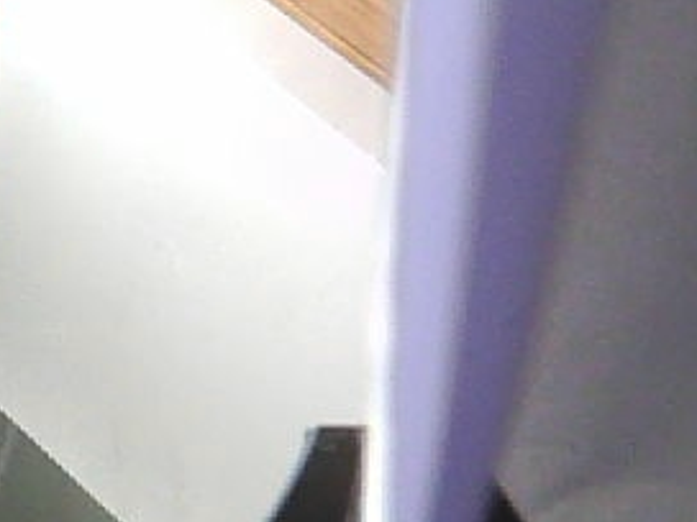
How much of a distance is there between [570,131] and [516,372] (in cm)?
8.2

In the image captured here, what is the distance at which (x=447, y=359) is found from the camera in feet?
0.47

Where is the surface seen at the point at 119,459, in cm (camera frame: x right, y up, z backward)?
(-28.7, -24.8, -161.6)

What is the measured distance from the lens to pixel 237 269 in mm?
1242

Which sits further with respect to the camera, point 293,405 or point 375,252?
point 293,405

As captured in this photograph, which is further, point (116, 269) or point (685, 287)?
point (116, 269)

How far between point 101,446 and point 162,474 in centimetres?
11.2

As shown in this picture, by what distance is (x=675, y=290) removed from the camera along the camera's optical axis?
14.18 inches

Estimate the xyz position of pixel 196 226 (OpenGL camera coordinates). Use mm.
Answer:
(-150, 34, -1248)

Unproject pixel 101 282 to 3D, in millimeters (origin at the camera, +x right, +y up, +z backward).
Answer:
(-275, -24, -1426)

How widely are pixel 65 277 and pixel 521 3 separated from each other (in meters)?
1.29

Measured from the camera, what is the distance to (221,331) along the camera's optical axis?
4.327 ft

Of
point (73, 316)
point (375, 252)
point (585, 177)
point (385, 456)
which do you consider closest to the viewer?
point (385, 456)

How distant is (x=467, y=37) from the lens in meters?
0.21

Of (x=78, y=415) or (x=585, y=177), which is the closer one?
(x=585, y=177)

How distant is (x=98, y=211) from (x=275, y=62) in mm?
374

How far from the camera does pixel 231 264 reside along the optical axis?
4.078 ft

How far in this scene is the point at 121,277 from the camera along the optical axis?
139.2 cm

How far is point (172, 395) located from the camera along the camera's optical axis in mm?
1450

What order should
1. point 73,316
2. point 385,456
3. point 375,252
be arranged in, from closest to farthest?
point 385,456
point 375,252
point 73,316

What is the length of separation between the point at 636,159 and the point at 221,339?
1.02 m

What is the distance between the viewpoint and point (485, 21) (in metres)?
0.21

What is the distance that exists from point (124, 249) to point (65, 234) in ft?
0.33
